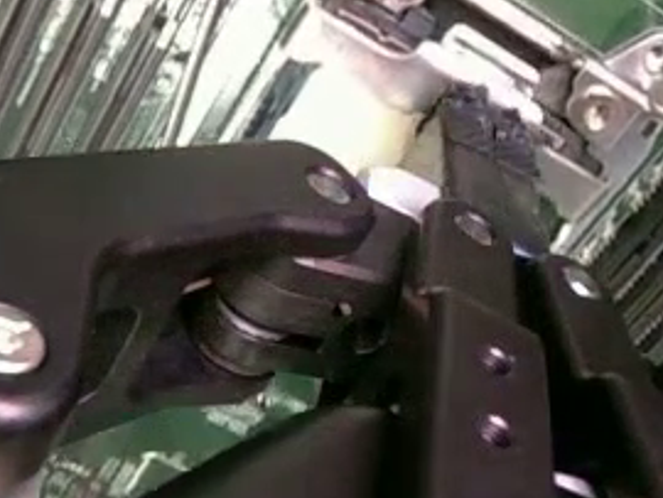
Q: Depth-wise, which is further back, pixel 254,420 or pixel 207,96?
A: Pixel 254,420 is the farther one.
Q: Depth-wise, which is further back, pixel 200,67 or pixel 227,356?
A: Pixel 200,67 is the farther one.
Q: Depth-wise, which is further back, pixel 52,418 or pixel 482,40?
A: Pixel 482,40 is the farther one.
Q: So how far away from us is pixel 553,280 in this picture?
A: 12.1 cm, roughly.
Q: What's the straight distance from pixel 227,356 over to pixel 52,418?
A: It comes to 4.1 cm.
